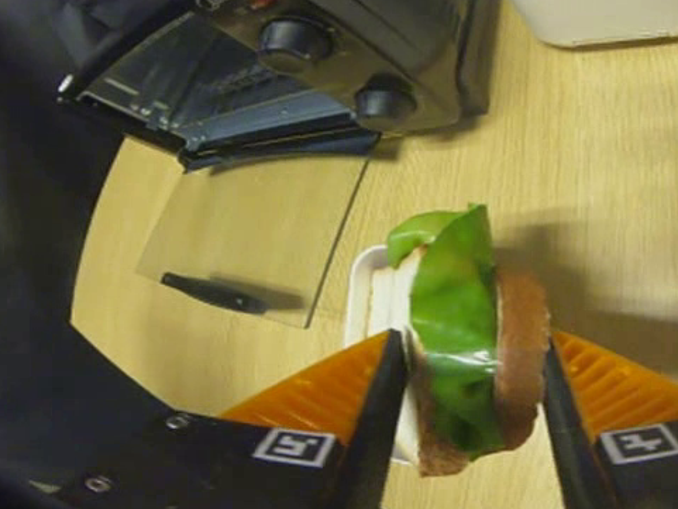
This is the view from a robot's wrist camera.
Question: Kindly provide the distance between the black toaster oven at x=305, y=21 and point x=596, y=374. Give it in inches. Round it.
Answer: 8

Question: Report the depth value at point x=564, y=234. Give it in inches. Round it.
Answer: 10

Question: For this image, is the sandwich at x=470, y=339 less than 2 inches away from the camera? Yes or no?
Answer: No.

Question: How far back from the lens is the black toaster oven at x=305, y=21, in inches? Round it.
Answer: 8

Question: Give the depth of point x=633, y=110 relative to the camera. Give it in inches. Round it.
Answer: 9

Question: Of point x=596, y=374 and point x=619, y=229, which has the smaller depth?
Answer: point x=596, y=374

